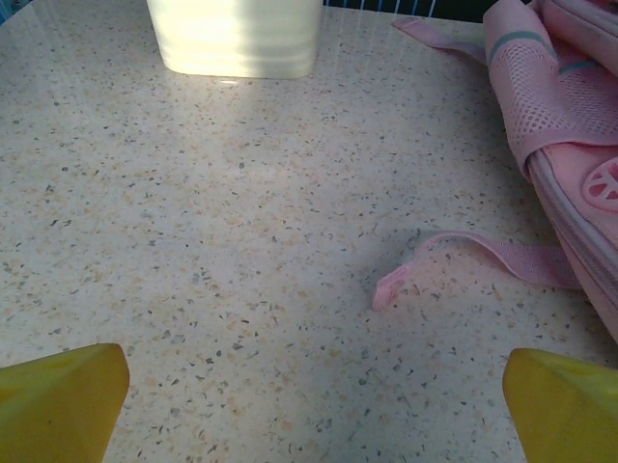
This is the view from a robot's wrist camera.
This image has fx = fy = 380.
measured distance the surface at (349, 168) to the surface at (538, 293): 121 mm.
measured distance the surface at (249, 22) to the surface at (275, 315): 199 mm.
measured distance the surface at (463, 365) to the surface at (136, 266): 153 mm.
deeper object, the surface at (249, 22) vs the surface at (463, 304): The surface at (249, 22).
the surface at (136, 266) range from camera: 176 mm.
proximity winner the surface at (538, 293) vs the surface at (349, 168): The surface at (538, 293).
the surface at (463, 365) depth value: 158 mm.
